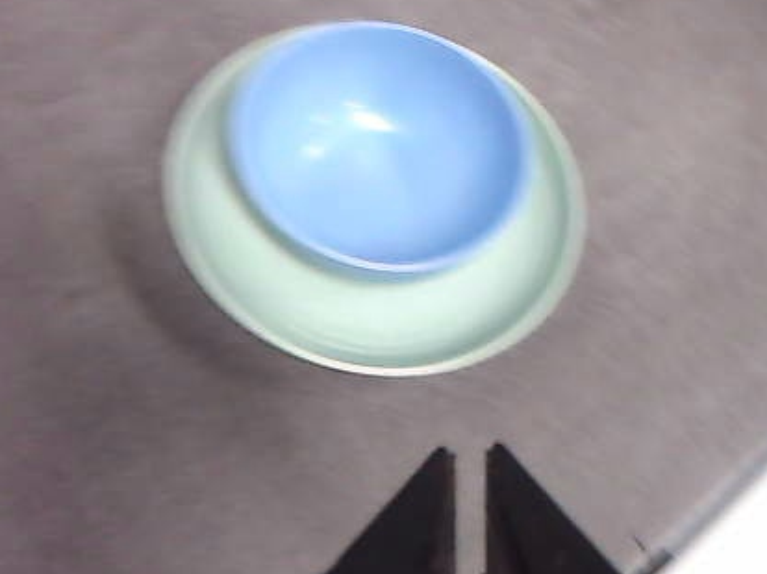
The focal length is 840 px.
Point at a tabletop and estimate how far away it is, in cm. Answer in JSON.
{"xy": [32, 436], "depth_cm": 35.3}
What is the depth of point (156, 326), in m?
0.385
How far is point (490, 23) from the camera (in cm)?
50.6
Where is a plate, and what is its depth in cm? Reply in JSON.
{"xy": [402, 334], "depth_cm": 39.9}
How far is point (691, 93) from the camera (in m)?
0.512
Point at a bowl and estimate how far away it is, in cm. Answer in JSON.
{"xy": [375, 143], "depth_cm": 44.2}
